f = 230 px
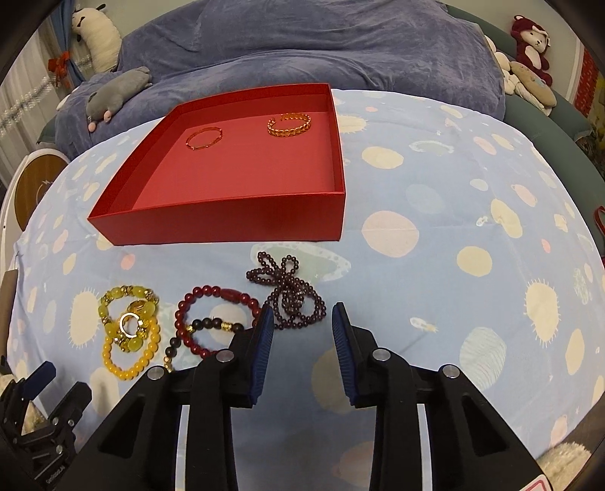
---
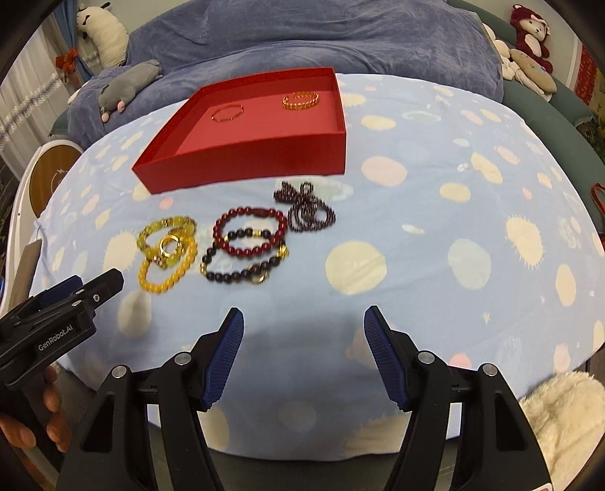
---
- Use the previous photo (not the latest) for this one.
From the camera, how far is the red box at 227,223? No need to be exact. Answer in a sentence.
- The red box at 227,223 sits about 163 millimetres away.
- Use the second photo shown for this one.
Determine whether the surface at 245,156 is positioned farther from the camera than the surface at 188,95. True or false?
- False.
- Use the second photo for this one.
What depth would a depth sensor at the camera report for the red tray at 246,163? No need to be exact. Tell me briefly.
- Somewhere near 210 millimetres.
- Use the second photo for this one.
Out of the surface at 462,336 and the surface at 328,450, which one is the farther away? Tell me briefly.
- The surface at 462,336, I'd say.
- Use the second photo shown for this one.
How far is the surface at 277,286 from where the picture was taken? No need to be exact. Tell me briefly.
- Estimated at 172 millimetres.
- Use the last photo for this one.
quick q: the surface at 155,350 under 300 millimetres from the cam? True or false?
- True.
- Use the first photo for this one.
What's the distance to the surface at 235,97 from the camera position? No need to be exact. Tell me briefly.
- Approximately 279 millimetres.
